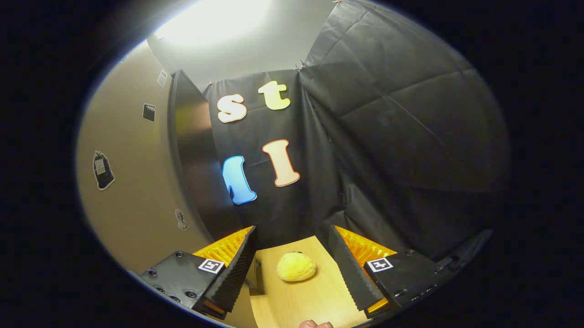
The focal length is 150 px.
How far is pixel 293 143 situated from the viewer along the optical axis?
3.100ft

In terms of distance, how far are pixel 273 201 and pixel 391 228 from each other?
71.0 centimetres

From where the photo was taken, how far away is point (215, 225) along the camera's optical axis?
32.7 cm

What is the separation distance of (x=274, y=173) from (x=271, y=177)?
0.101ft

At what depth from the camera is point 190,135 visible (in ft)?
1.099

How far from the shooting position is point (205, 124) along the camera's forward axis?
0.477 meters

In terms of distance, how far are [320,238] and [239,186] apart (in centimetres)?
71.6

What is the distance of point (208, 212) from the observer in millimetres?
323

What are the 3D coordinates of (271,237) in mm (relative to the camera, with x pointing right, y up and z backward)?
(-141, -515, -849)

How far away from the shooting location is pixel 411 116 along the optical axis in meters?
0.311

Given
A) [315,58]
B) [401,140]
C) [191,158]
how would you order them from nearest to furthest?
1. [191,158]
2. [401,140]
3. [315,58]

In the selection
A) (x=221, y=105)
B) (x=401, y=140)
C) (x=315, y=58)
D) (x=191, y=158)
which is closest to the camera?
(x=191, y=158)

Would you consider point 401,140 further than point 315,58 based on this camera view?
No

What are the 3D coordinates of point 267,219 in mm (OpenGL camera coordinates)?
(-162, -366, -848)

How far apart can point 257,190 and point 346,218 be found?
0.626 meters

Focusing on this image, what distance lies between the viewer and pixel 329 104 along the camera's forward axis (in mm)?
724

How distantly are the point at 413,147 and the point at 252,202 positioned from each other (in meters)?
0.845

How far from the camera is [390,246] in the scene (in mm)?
556

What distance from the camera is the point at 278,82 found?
0.941 metres

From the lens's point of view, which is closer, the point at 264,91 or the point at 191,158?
the point at 191,158

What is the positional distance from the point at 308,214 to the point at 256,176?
1.511 ft

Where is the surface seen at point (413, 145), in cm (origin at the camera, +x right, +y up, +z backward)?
(38.4, 8.2, -34.8)
